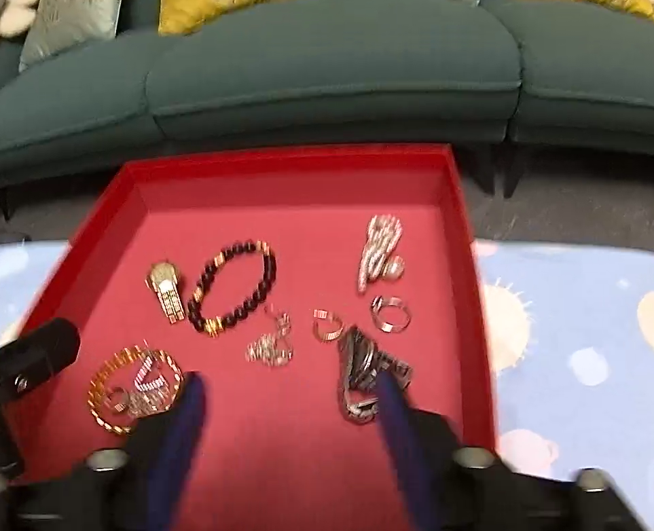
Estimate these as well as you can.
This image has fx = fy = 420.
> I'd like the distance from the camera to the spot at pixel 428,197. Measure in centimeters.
Close to 28.3 cm.
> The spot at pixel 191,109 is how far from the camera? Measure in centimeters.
Maybe 71.0 cm.
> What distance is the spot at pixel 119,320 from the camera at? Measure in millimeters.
It's roughly 247 mm from the lens.
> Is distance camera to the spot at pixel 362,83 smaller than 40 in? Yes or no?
yes
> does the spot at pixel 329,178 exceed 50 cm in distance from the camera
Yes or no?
no
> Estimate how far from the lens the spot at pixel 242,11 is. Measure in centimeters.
84.4 cm, roughly.
